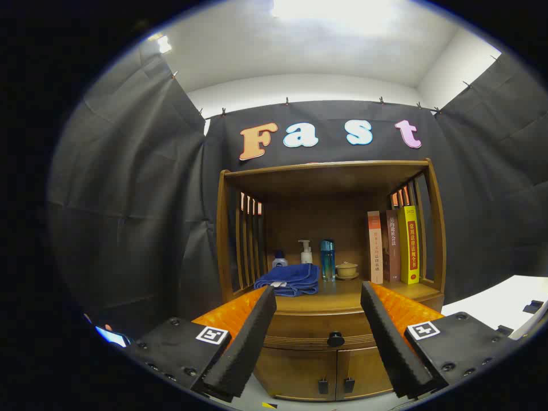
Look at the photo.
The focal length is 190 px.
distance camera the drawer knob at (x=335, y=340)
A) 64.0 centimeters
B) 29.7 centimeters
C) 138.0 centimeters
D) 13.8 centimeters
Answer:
B
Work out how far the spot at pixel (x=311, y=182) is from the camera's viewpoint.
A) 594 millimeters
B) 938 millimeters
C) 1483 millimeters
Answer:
A
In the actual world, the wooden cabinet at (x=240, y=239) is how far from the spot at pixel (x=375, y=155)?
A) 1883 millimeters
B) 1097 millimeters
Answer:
B
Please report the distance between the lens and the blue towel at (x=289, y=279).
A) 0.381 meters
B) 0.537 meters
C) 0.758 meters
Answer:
B
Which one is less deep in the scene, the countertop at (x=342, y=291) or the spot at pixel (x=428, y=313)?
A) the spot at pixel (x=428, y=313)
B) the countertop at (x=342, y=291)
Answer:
A
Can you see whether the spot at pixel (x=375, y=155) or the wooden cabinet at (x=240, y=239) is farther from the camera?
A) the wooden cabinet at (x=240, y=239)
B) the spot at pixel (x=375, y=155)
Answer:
B
